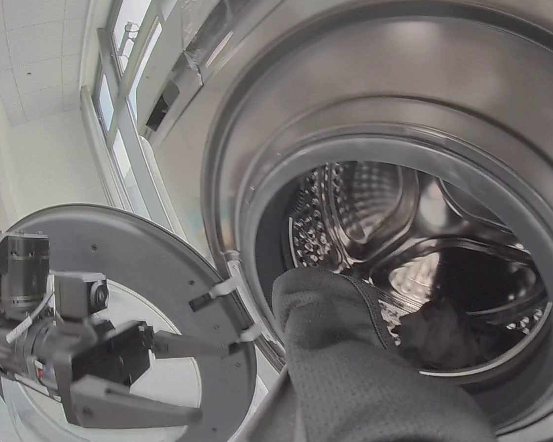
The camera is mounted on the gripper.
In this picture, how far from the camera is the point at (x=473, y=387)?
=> The camera is 7.7 inches from the point at (x=473, y=387).
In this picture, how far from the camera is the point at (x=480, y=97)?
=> The camera is 3.6 inches from the point at (x=480, y=97).
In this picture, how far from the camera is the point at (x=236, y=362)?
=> The camera is 12.7 inches from the point at (x=236, y=362).
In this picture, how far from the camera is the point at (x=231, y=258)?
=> The camera is 13.2 inches from the point at (x=231, y=258).
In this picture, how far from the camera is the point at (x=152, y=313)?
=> The camera is 11.8 inches from the point at (x=152, y=313).
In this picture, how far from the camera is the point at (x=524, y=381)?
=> The camera is 5.1 inches from the point at (x=524, y=381).
